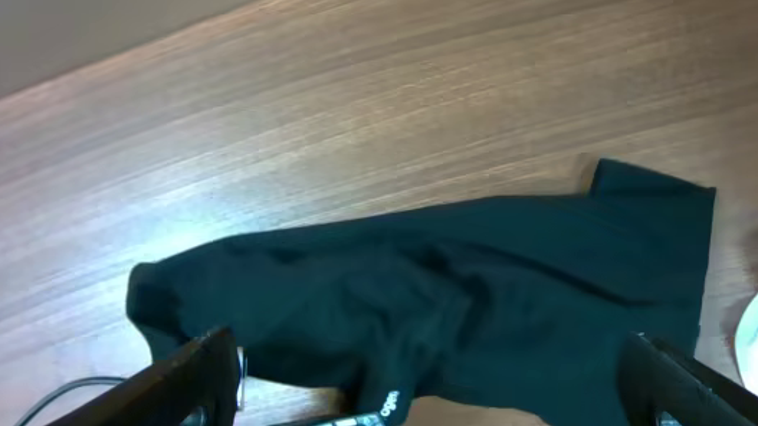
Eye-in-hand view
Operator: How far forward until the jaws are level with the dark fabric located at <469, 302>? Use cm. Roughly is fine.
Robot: About 23 centimetres, forward only.
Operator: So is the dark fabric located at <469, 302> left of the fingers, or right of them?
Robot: For the dark fabric located at <469, 302>, it's right.
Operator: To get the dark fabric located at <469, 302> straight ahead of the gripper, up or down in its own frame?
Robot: It's down in the gripper's frame.
